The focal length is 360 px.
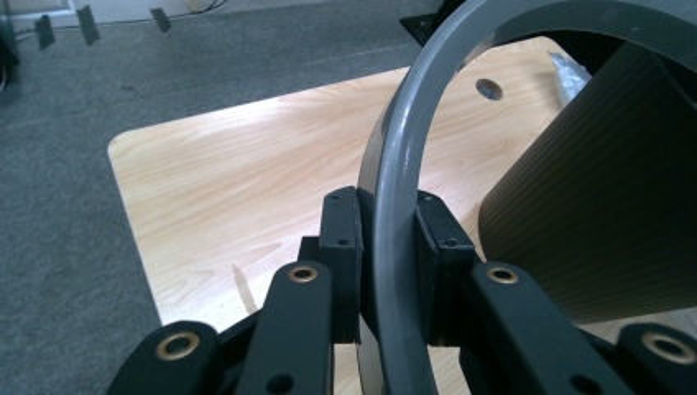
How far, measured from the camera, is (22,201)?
3.175ft

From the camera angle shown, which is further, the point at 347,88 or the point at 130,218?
the point at 347,88

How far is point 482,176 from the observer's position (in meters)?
0.487

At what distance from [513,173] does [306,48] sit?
4.415ft

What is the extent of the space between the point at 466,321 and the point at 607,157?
0.264m

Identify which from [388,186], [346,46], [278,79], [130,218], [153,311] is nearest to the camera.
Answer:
[388,186]

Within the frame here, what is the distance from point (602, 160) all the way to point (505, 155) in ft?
0.824

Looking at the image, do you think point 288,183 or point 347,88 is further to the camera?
point 347,88

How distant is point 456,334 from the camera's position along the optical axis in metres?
0.079

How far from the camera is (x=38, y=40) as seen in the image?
4.103ft

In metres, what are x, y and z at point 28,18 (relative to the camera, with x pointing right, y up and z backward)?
(-1.159, 0.647, -1.289)

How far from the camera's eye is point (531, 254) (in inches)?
13.95

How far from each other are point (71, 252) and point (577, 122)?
1.137 m

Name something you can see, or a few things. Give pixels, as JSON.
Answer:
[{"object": "ring", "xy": [395, 198]}]

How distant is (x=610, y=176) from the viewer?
10.48 inches

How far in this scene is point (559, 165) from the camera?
31.5cm

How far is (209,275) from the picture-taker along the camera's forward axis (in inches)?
13.58

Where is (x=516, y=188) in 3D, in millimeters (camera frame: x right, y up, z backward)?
(179, 10, -377)
